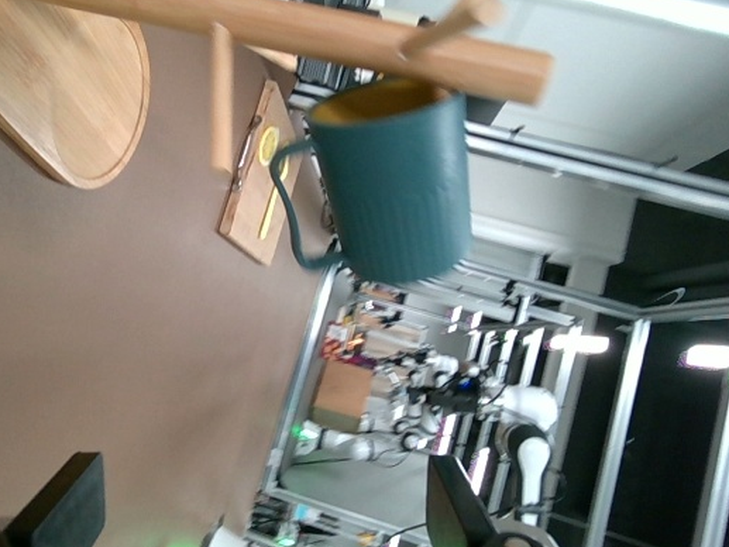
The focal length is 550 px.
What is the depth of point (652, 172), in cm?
82.6
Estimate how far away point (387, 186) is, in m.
0.27
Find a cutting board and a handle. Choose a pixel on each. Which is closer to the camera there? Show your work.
Cutting board: pixel (247, 202), depth: about 81.5 cm
Handle: pixel (332, 258), depth: about 33.5 cm
Comparison: 33.5 < 81.5
Closer to the camera: handle
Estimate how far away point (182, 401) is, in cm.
82.6
